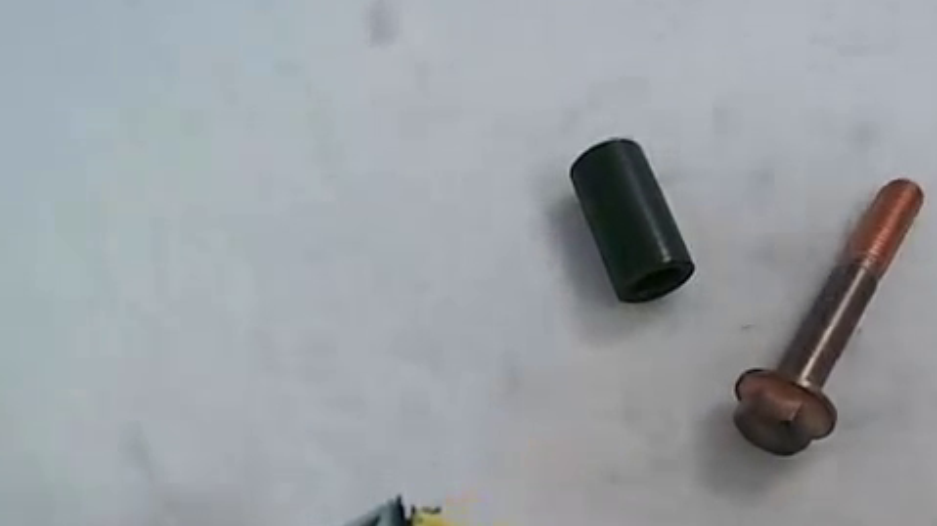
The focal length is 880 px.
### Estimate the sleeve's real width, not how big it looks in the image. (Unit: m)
0.018

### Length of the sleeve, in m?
0.038

